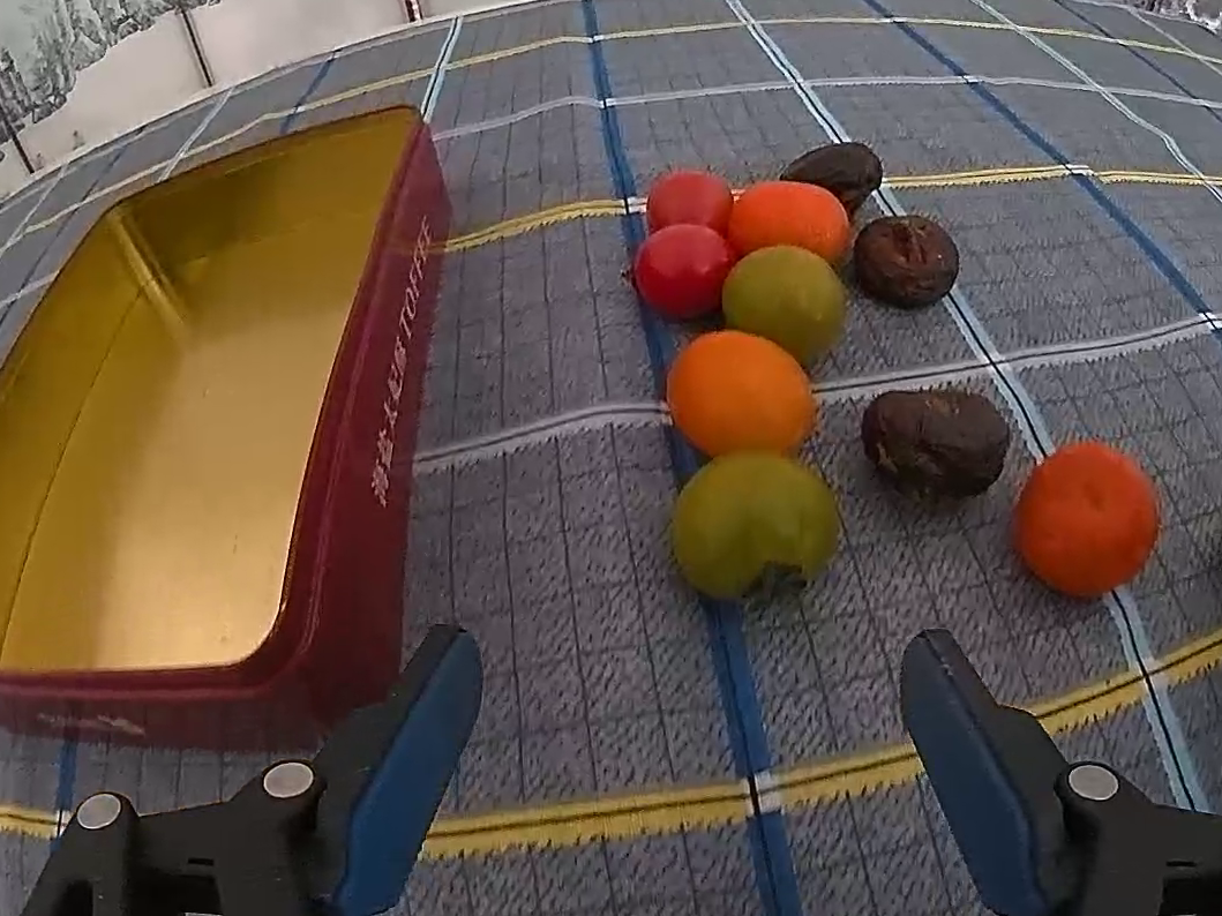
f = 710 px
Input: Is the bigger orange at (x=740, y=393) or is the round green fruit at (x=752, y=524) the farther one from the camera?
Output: bigger orange
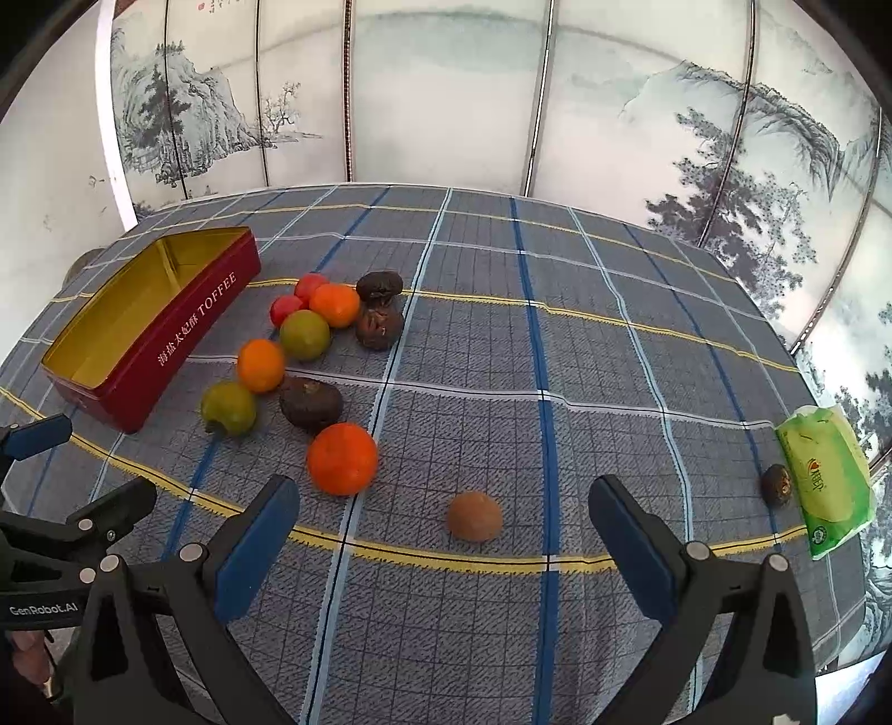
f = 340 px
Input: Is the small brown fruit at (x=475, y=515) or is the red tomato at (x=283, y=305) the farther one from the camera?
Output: red tomato
